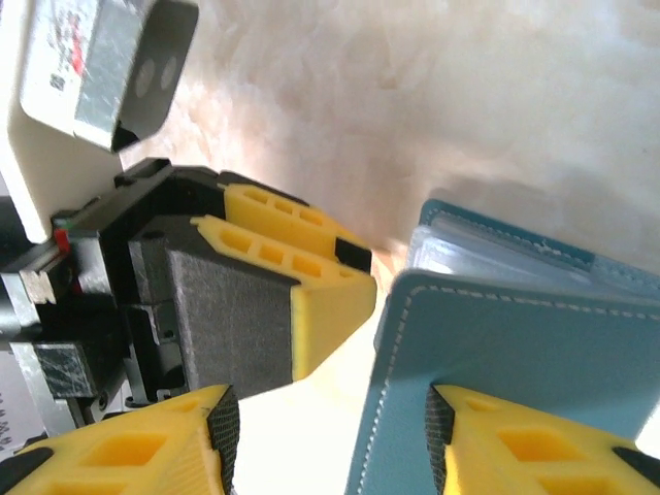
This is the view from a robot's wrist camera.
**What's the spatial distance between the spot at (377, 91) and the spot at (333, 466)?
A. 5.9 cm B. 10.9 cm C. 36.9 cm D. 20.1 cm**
D

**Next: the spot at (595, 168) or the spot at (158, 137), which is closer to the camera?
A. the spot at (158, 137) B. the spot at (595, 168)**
B

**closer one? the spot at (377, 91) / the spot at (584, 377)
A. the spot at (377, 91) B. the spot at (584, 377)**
B

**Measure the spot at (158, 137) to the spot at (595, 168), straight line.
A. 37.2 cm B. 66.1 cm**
A

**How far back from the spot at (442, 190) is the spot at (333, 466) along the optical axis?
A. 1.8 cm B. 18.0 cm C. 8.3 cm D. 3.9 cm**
C

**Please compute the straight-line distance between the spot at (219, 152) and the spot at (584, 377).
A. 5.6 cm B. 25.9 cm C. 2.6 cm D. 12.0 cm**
B

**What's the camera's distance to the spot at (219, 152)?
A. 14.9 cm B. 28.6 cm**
B

